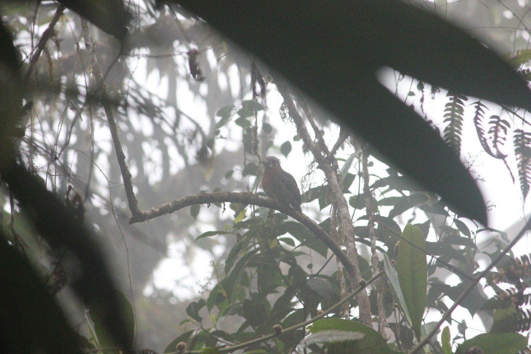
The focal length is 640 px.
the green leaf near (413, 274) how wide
My estimate is 6.6 centimeters.
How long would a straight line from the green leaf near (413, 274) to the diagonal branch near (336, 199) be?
Straight line: 73.1 centimeters.
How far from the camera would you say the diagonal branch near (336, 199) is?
The camera is 222.2 centimeters from the diagonal branch near (336, 199).
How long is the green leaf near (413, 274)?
27.4 centimeters or so.
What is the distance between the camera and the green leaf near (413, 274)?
About 151.5 centimeters from the camera.
